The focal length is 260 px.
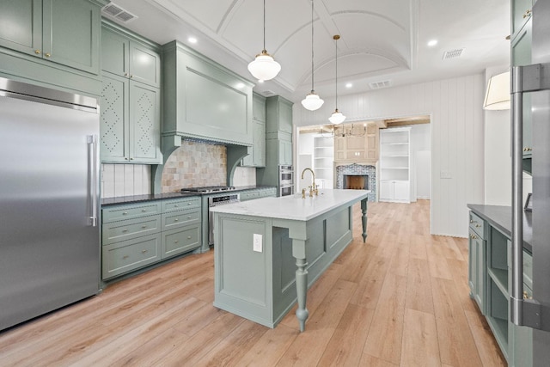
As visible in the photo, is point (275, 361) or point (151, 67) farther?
point (151, 67)

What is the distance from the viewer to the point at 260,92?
5625mm

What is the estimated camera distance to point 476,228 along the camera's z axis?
7.12 ft

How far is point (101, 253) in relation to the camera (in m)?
2.63

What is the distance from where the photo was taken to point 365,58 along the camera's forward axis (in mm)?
4734

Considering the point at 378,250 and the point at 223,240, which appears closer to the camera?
the point at 223,240

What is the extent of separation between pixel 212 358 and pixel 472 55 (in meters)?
4.94

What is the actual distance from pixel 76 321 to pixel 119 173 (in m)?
1.79

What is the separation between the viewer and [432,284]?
279cm

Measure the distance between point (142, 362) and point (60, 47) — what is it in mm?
2648

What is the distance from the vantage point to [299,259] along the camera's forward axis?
1.92 metres

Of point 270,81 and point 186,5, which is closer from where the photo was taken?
point 186,5

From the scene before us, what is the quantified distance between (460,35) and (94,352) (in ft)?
16.1

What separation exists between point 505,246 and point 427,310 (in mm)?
820

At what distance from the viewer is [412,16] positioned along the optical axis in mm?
2990

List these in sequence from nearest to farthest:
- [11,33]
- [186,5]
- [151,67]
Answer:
[11,33], [186,5], [151,67]

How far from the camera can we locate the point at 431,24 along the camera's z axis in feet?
10.1

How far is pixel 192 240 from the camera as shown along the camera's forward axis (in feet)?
12.1

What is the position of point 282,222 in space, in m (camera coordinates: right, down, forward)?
(0.05, 0.29, 1.94)

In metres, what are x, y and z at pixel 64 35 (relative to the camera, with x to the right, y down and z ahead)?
(-1.89, -1.33, 2.35)

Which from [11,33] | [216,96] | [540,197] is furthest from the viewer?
[216,96]

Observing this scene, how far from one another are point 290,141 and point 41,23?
4820 mm

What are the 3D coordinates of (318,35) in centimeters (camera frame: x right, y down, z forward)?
(71, -243, 429)
